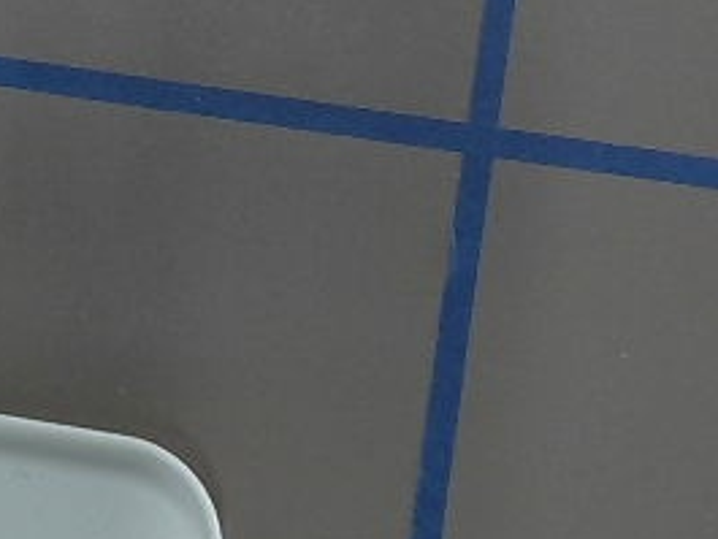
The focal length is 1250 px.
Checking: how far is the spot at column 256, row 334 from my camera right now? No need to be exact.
16 inches

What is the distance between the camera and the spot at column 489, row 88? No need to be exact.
17 inches

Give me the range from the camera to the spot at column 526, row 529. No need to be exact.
16 inches

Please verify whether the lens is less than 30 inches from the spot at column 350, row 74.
yes

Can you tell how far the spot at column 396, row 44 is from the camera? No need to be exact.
16 inches

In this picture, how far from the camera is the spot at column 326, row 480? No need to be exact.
16 inches

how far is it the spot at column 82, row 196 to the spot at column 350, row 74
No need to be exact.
4 inches

